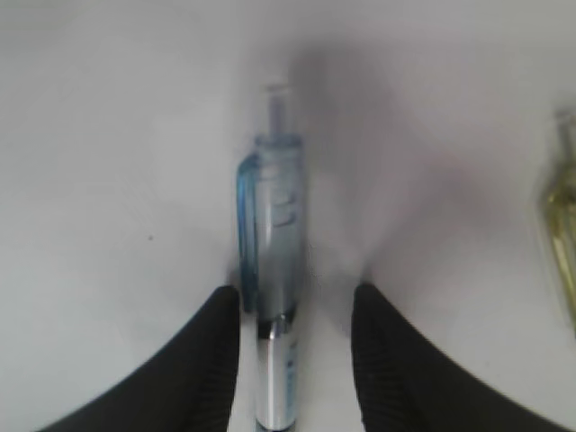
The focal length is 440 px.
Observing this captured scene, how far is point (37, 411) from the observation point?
0.475 feet

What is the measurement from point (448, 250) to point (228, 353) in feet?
0.192

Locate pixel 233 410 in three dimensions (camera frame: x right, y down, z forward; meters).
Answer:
(-0.017, 0.064, 0.136)

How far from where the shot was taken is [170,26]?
96 mm

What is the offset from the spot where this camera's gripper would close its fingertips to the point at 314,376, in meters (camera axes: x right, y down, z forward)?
(0.005, 0.019, 0.008)

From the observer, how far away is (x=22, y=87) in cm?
10.4

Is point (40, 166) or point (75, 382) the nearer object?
point (40, 166)

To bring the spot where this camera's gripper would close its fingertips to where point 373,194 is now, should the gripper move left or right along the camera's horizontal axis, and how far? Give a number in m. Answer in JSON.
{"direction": "right", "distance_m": 0.018}

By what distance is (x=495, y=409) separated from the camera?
0.218 ft

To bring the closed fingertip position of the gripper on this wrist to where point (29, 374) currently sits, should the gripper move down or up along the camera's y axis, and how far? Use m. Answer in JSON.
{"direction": "down", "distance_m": 0.022}

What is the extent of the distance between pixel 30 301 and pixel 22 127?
5.2 cm

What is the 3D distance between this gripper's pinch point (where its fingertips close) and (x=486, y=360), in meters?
0.053

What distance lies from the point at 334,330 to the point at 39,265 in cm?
8.3

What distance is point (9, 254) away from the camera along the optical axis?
4.81 inches

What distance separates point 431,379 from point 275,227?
47 mm

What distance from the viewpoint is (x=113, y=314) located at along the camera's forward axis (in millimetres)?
127

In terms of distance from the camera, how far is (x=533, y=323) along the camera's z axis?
0.116 metres

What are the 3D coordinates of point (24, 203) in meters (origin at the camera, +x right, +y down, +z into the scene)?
(-0.069, 0.001, 0.116)

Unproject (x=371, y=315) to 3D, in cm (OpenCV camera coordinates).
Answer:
(1.8, 2.6, 9.9)

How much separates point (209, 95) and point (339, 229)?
4.5cm

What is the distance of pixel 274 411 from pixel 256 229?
0.054 meters

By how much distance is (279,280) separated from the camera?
0.110 meters

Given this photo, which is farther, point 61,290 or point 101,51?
point 61,290

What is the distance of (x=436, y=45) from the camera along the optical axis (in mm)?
93
